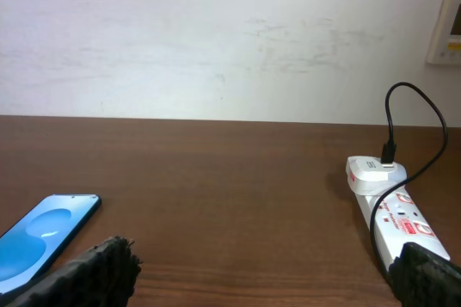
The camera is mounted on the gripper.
If the phone were nudged slightly to the right in the image, would the gap between it and the black plug in the photo shrink? yes
Which way would a fan aimed from the phone at the black plug push the air, right or left as seen by the camera? right
